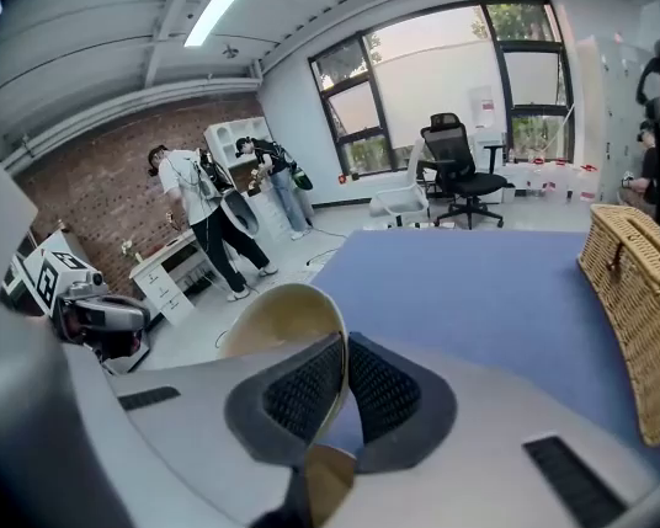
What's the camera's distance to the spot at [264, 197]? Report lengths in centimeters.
265
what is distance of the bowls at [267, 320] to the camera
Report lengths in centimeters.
15
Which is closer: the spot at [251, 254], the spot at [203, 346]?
spot at [203, 346]
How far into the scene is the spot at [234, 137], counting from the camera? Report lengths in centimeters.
235
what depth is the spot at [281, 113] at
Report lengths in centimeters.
280
